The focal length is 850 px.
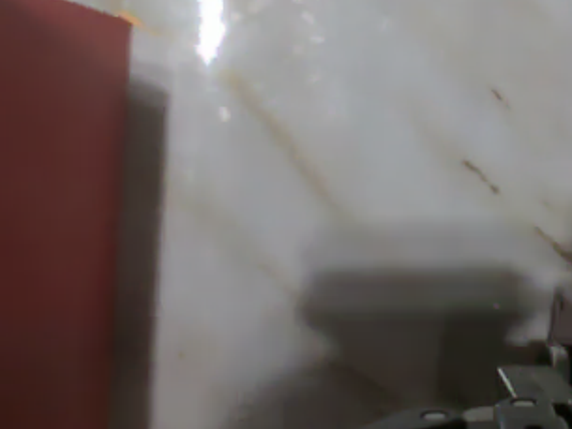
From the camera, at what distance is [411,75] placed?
0.362 metres

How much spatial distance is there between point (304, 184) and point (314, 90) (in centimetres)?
4.0

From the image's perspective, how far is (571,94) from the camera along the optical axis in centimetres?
36.4

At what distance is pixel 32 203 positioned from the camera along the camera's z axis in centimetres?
30.2

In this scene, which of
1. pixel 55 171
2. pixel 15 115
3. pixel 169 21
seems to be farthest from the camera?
pixel 169 21

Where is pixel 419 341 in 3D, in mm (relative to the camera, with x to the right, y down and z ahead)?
(59, 57, 373)

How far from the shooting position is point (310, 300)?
1.215ft

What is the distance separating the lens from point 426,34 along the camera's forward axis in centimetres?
36.0

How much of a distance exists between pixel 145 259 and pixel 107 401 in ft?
0.205

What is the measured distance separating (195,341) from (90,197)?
78 millimetres

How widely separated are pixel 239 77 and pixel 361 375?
140 mm

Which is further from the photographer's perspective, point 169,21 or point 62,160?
point 169,21

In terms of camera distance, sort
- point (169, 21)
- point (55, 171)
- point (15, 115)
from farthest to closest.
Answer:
point (169, 21) → point (55, 171) → point (15, 115)

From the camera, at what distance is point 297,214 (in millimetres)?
366

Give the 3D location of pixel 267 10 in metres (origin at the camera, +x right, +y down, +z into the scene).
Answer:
(-0.008, -0.086, 0.358)

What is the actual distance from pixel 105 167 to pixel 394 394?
157mm

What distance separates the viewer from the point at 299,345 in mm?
372

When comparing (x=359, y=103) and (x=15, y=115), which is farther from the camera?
(x=359, y=103)

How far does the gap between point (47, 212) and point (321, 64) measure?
0.127 metres

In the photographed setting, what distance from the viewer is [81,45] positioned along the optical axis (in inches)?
12.68

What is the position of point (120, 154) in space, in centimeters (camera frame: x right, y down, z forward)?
(-6.7, -2.5, 36.0)

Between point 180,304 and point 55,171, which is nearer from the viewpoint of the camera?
point 55,171

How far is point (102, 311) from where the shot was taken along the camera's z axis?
0.360 m
